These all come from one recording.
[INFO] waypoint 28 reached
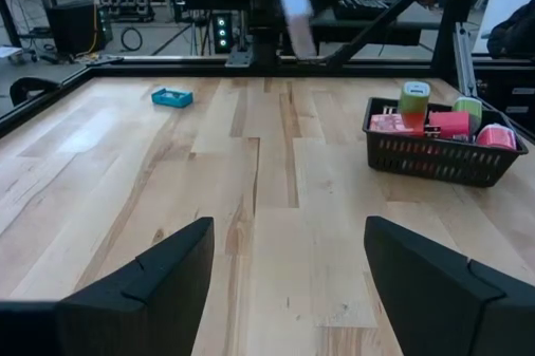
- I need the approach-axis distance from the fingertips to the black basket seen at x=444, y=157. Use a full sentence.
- Moving straight along its axis, the tool tip reaches the level of the black basket seen at x=444, y=157 after 24.2 centimetres.
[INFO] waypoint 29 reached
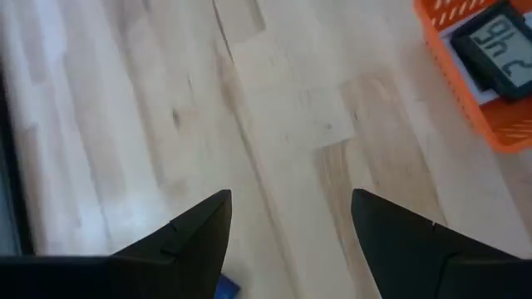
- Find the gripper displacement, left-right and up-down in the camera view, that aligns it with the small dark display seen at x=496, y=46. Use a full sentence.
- Aligning the claw with the small dark display seen at x=496, y=46 in the gripper's own frame takes 14.0 centimetres to the right and 6.1 centimetres up.
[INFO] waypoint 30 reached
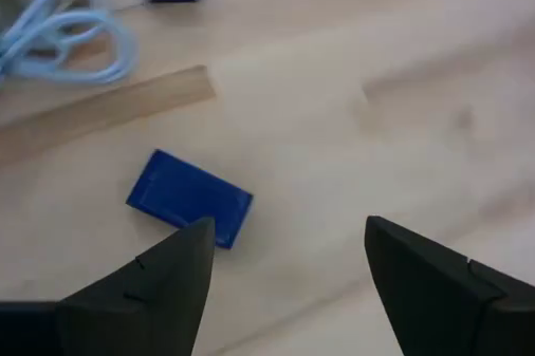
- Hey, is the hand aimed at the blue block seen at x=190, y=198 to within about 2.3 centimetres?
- No
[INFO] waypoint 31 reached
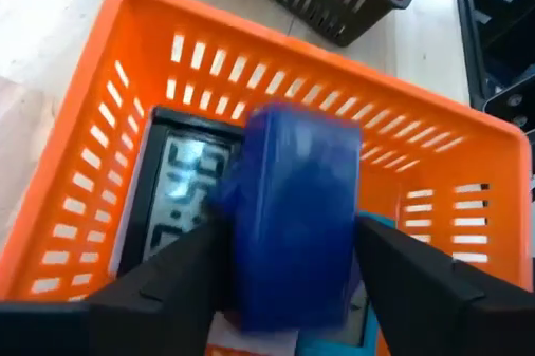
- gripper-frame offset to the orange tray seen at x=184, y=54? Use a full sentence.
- To touch the orange tray seen at x=184, y=54, the robot must shift its gripper 3.8 centimetres to the left, 5.2 centimetres up and 3.4 centimetres forward.
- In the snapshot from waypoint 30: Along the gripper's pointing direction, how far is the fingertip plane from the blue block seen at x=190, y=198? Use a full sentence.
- In the gripper's forward direction, the gap from the tips to the blue block seen at x=190, y=198 measures 6.9 centimetres.
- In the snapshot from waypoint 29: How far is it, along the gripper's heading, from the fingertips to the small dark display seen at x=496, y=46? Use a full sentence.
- Measured along the approach axis, the fingertips are short of the small dark display seen at x=496, y=46 by 9.2 centimetres.
